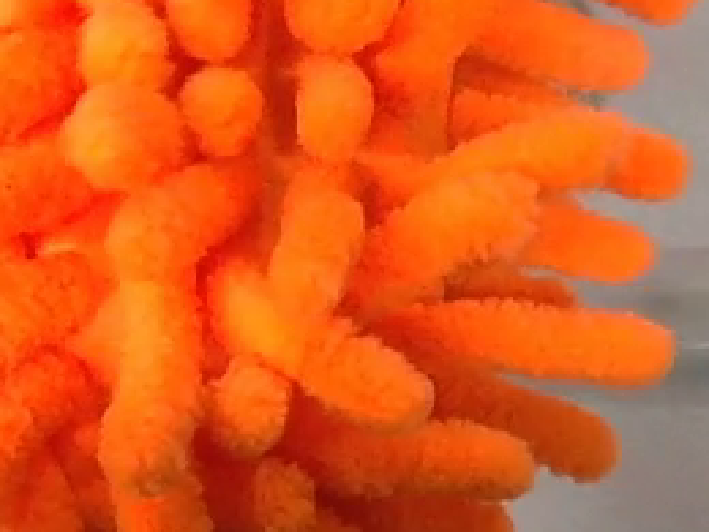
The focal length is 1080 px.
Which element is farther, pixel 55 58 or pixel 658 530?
pixel 658 530

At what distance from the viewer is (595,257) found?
111mm

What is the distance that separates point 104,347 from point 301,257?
0.02 m

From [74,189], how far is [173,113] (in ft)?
0.03

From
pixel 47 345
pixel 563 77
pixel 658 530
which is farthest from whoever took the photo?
pixel 658 530

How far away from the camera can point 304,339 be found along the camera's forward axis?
0.09 metres

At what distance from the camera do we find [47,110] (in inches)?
3.61

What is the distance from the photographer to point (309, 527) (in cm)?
9.7

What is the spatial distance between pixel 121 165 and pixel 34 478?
0.03 m

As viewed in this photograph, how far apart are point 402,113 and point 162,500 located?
41mm

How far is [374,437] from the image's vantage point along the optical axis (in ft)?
0.32

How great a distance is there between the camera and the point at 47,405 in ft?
0.29

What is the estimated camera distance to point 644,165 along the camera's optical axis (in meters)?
0.11

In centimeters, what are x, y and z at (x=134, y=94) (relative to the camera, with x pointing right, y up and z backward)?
(-1.8, 1.4, -9.0)

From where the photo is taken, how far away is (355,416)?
91 mm

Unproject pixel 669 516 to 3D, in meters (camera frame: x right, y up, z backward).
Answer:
(0.074, -0.060, -0.261)

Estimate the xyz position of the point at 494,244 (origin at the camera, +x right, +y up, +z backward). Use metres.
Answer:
(0.012, 0.002, -0.097)

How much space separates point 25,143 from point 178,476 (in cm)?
3.1

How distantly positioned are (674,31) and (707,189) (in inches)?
1.82

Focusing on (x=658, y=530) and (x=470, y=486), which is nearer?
(x=470, y=486)

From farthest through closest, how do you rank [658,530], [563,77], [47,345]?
1. [658,530]
2. [563,77]
3. [47,345]

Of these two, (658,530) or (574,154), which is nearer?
(574,154)

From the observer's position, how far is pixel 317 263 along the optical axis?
0.09 metres
